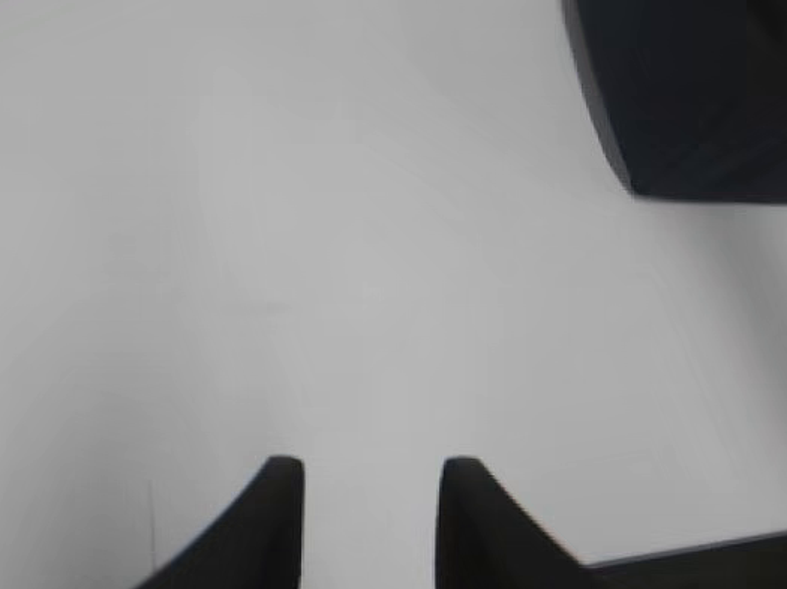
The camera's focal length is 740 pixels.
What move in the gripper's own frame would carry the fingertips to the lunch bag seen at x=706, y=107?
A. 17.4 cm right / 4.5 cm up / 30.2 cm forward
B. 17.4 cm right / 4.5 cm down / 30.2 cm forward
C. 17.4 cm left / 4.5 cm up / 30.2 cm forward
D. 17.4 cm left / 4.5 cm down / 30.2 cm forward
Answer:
A.
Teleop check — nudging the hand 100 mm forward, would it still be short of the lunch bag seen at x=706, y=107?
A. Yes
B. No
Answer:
A.
